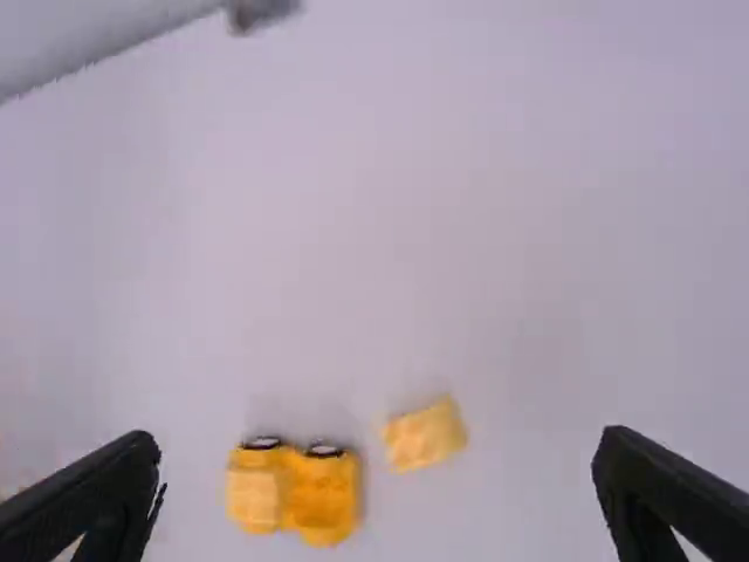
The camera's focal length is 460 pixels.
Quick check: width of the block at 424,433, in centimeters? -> Looks like 3.6 cm.
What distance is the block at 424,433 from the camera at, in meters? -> 0.287 m from the camera.
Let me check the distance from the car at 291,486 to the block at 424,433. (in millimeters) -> Just about 96 mm.
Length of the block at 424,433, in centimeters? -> My estimate is 5.3 cm.
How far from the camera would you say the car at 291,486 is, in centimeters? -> It's roughly 30.3 cm from the lens.
